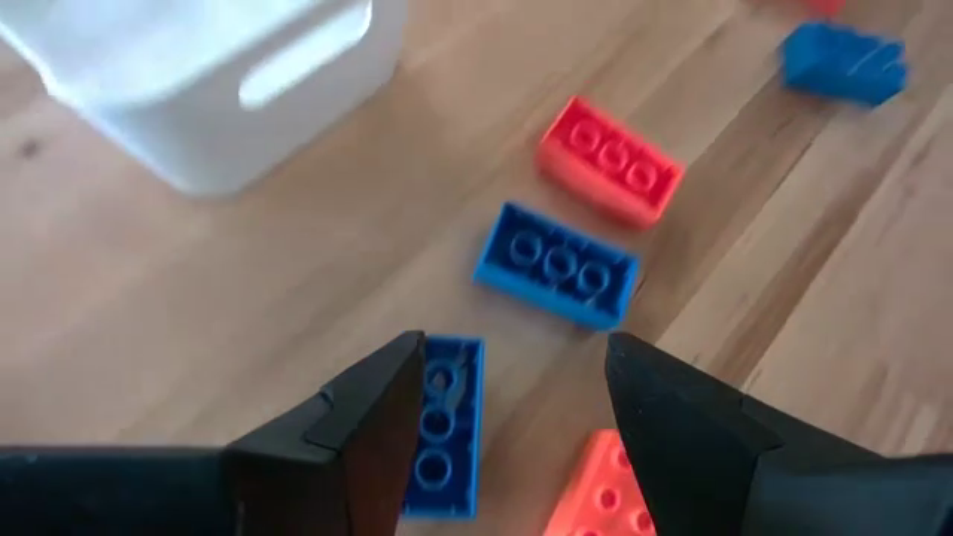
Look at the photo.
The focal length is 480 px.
Can the hand, opened 0.8 inches, get around the blue block at x=547, y=265?
(A) Yes
(B) No
Answer:
(B)
Q: distance between the red block at x=597, y=158 and the orange block at x=600, y=508?
(A) 2 inches
(B) 6 inches
(C) 1 inch
(D) 3 inches
Answer:
(B)
Is the red block at x=597, y=158's width under 1 inch?
(A) No
(B) Yes
Answer:
(A)
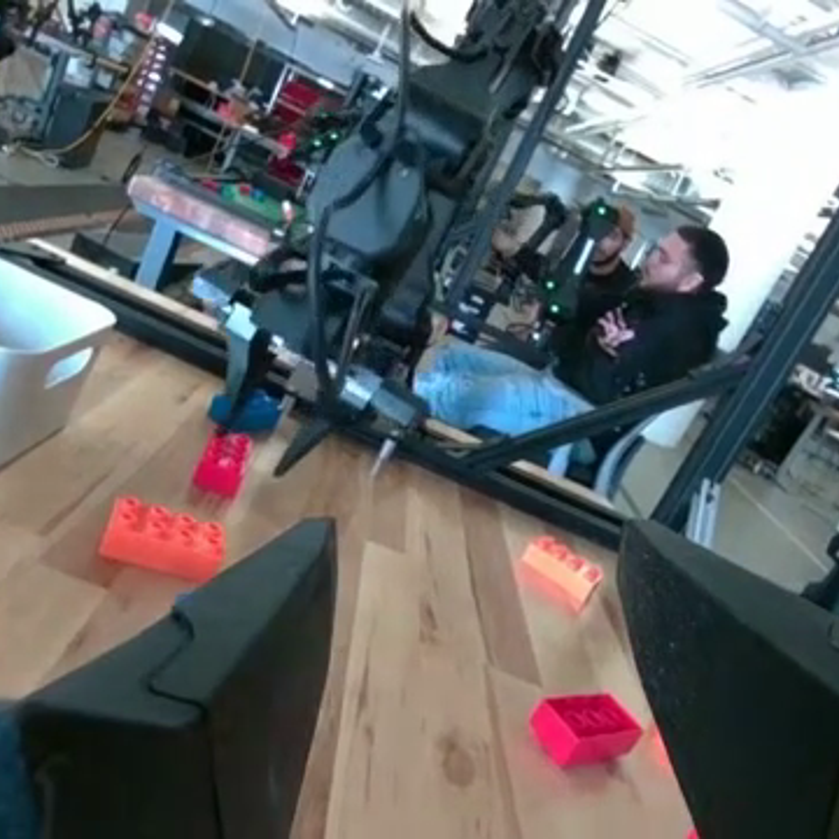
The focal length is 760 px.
Can the hand, opened 2 inches, get around the orange block at x=154, y=539?
(A) No
(B) Yes
Answer:
(B)
Q: distance between the orange block at x=154, y=539 and the red block at x=586, y=730?
(A) 20 inches
(B) 10 inches
Answer:
(B)
